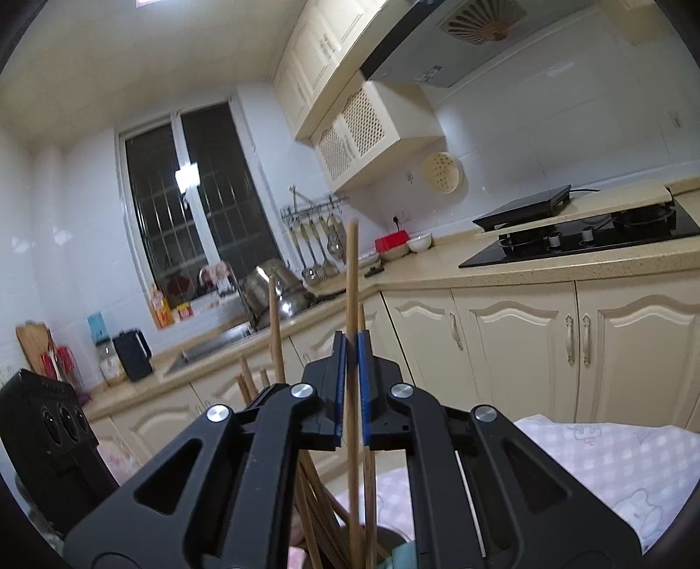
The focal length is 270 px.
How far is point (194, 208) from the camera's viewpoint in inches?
55.39

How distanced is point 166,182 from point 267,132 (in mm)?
743

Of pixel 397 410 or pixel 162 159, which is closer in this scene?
pixel 397 410

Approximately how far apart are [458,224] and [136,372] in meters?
1.76

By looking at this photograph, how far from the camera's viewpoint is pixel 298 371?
967 millimetres

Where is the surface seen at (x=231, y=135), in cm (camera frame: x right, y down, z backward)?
(-81.2, -90.2, -152.4)

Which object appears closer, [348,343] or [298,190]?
[348,343]

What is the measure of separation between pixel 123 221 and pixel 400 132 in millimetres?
1577

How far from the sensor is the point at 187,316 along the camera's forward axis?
131.2cm

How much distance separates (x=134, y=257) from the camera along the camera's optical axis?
1.17 metres

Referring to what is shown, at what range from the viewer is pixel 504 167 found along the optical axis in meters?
0.99

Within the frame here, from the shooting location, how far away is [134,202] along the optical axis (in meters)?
1.23

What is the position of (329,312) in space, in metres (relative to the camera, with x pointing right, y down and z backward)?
(-0.091, 0.169, -1.048)

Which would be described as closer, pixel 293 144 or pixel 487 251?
pixel 487 251

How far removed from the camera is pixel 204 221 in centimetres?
143.5

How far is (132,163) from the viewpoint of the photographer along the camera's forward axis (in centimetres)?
121.7

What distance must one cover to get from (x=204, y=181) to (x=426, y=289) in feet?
4.71

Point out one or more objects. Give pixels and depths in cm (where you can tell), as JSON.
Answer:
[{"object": "black hob", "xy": [586, 241]}, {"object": "pink checked cloth", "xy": [613, 460]}, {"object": "beige kitchen counter", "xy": [547, 272], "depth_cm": 49.1}]
